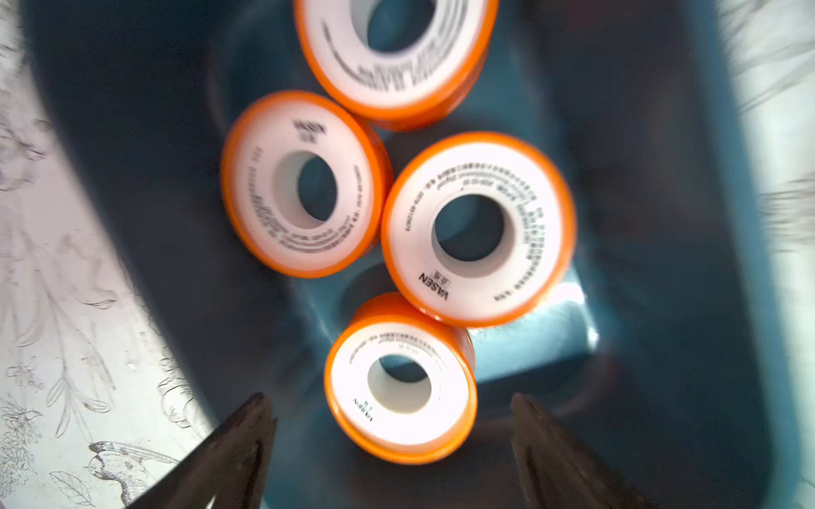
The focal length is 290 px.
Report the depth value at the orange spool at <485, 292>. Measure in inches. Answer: About 4.5 inches.
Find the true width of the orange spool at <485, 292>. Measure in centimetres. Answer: About 7.1 centimetres.
